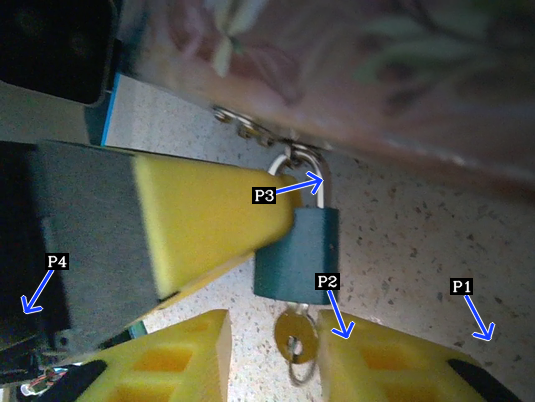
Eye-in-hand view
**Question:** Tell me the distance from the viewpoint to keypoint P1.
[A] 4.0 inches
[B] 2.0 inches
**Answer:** A

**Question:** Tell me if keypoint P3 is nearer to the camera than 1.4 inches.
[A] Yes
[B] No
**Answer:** B

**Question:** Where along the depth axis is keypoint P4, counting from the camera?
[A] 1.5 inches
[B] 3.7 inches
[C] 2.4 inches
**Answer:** B

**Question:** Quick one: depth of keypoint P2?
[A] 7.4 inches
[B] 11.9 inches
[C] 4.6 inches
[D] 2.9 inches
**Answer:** D

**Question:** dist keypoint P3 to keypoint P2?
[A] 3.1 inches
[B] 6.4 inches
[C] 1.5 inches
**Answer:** C

